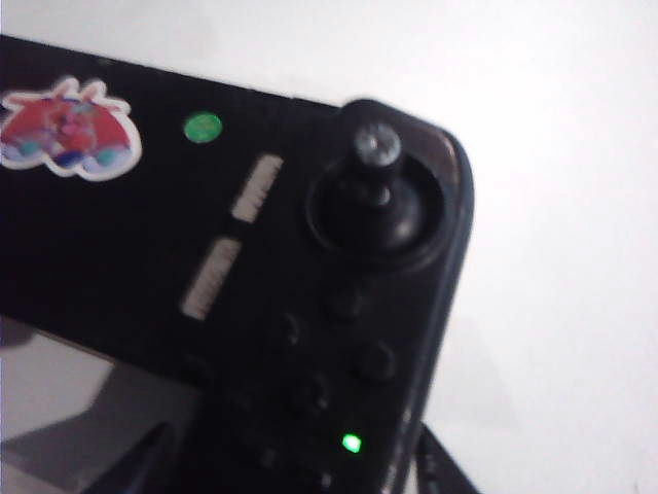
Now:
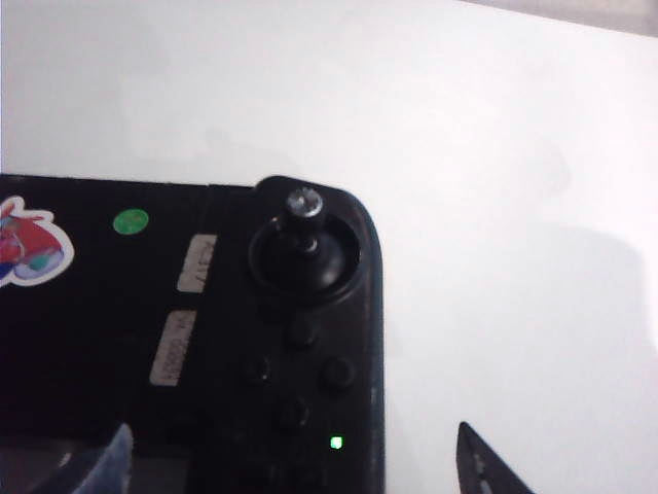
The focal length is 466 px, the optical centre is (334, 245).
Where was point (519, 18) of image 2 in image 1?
out of view
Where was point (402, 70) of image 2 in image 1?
out of view
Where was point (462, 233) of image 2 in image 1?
[543, 117]
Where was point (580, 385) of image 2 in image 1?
out of view
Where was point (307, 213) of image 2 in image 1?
moved
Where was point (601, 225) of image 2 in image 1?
out of view
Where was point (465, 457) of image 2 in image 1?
on the gripper
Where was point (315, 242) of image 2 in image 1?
moved
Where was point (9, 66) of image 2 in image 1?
out of view
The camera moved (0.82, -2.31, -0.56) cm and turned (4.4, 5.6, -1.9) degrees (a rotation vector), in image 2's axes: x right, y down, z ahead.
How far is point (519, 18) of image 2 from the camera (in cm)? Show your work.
Match in image 1: out of view, so can't triangulate
Estimated depth ≈ 22.9 cm
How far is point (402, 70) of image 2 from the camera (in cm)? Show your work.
Match in image 1: out of view, so can't triangulate
Estimated depth ≈ 20.9 cm
